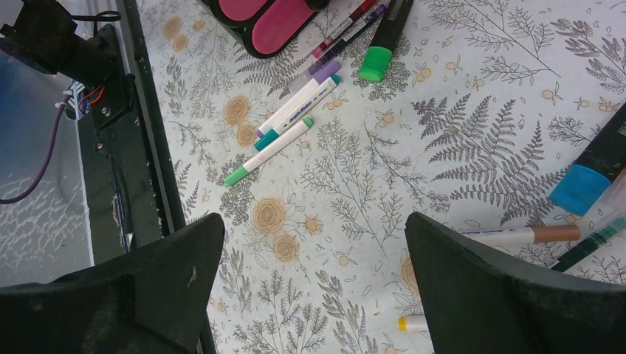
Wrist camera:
measured depth of pixel x=67, y=175 (m) = 0.501
depth to pixel x=190, y=234 (m) = 0.112
point-to-point distance pixel x=190, y=234–pixel x=121, y=64 (m) = 0.526
3D dist pixel x=67, y=175 to pixel x=306, y=172 (m) = 0.413
camera range to pixel x=525, y=329 (m) = 0.065
